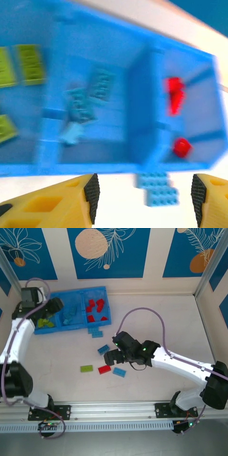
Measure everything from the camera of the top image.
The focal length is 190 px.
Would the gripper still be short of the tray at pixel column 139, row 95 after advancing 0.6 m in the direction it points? No
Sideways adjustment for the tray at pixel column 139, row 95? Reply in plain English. Close to 0.008 m to the left.
